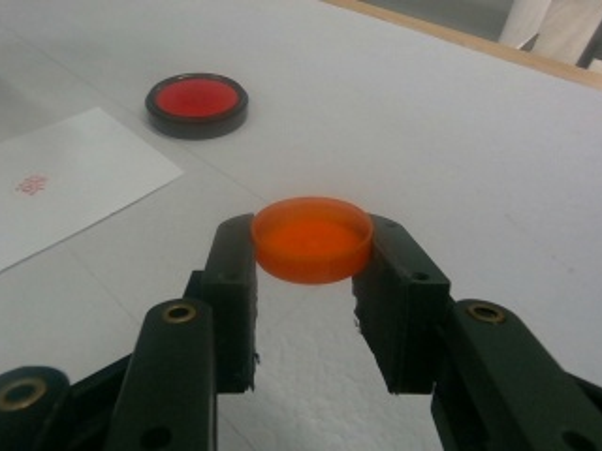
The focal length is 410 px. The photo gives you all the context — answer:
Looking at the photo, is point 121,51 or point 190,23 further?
point 190,23

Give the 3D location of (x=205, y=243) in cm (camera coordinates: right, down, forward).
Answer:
(-4.7, 0.9, 19.7)

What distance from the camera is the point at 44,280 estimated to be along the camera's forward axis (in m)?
0.172

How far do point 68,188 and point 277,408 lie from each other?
162mm

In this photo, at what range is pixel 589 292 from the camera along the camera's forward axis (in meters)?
0.199

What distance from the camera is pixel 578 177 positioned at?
263 millimetres

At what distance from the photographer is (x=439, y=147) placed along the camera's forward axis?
27.4 centimetres

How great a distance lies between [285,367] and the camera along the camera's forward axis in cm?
15.7

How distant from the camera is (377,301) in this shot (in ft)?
0.282

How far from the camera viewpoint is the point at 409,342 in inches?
2.97

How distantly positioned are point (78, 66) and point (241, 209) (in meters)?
0.215

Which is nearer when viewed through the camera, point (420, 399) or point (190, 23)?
point (420, 399)

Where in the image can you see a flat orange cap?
[311,241]

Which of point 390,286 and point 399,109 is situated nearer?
point 390,286

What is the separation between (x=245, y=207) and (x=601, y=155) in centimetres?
23.9

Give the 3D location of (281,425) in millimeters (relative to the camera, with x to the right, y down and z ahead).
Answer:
(-7, 70, 142)

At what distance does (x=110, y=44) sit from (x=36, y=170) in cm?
18.1

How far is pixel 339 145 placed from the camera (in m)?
0.266
